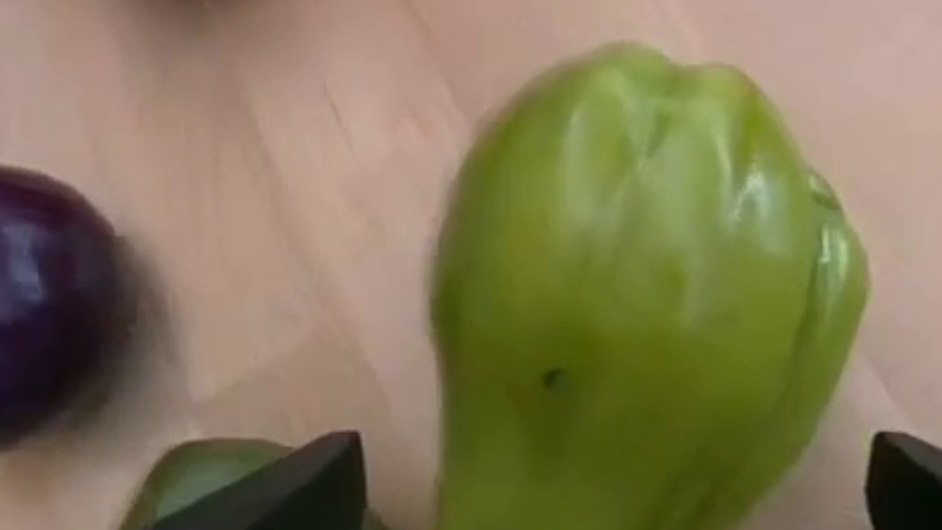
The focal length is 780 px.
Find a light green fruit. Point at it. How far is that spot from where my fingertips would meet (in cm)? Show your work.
Where the fingertips would meet: at (623, 472), depth: about 10.9 cm
Light green fruit: at (640, 342), depth: about 11.7 cm
Forward = object depth - fingertip depth = 11.7 - 10.9 = 0.8 cm
Right of the fingertips: about 0.3 cm
Down from the fingertips: about -1.8 cm
Straight-line distance = sqrt(forward^2 + right^2 + down^2) = sqrt(0.8^2 + 0.3^2 + (-1.8)^2) = 2.0 cm
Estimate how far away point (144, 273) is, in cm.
20.4
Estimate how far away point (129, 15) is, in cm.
21.9
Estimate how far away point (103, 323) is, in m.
0.178
